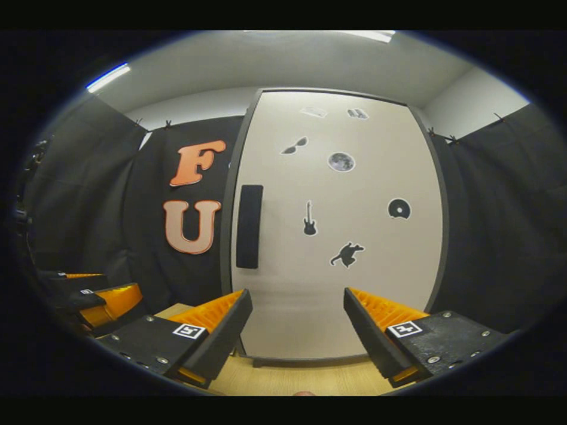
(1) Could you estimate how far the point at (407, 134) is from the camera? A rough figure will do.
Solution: 32 centimetres.
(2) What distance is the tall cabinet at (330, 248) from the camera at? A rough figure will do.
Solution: 30 centimetres.
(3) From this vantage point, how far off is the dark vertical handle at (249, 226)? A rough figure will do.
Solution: 30 centimetres.
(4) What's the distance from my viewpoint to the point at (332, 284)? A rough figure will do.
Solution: 29 centimetres.
